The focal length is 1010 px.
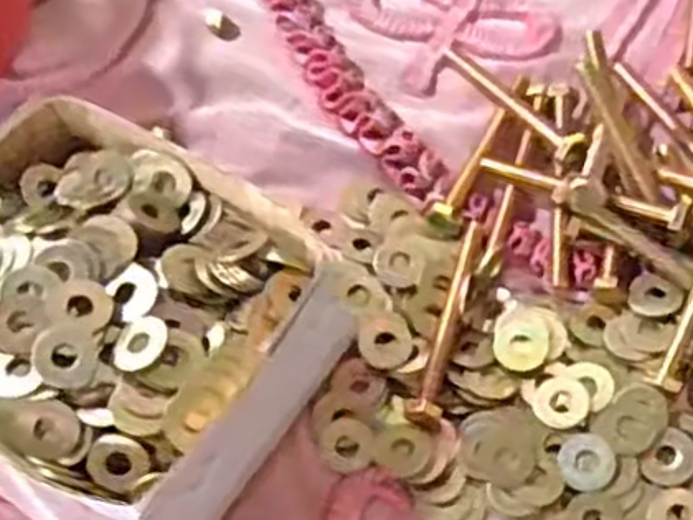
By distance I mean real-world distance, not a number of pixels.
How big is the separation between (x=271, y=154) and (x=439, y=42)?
0.115m

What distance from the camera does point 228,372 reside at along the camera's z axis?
1.349 ft

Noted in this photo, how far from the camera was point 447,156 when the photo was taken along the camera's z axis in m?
0.513

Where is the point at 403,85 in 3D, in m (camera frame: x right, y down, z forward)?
(0.031, -0.092, 0.549)

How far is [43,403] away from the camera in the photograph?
408 millimetres

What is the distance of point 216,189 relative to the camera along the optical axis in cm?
45.9

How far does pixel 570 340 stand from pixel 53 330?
223 mm

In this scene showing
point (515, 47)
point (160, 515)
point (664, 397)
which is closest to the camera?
point (160, 515)

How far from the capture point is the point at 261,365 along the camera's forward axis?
40.3 cm

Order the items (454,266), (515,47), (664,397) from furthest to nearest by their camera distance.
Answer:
(515,47) > (454,266) > (664,397)

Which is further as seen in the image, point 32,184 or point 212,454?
point 32,184

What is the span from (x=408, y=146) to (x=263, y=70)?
10.6 cm

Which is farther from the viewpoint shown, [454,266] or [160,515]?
[454,266]

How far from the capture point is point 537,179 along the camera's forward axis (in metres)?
0.507

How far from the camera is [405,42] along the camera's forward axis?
0.566m

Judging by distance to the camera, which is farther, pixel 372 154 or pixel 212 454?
pixel 372 154

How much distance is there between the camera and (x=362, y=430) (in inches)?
17.52

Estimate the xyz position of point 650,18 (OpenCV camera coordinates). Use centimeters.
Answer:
(16.8, -13.2, 55.7)

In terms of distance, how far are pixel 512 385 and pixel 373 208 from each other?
0.118 meters

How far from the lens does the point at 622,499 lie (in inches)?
16.44

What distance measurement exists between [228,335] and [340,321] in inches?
2.16

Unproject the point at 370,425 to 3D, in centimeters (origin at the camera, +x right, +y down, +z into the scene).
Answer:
(1.1, 7.3, 44.5)

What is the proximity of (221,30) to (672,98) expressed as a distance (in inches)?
9.84
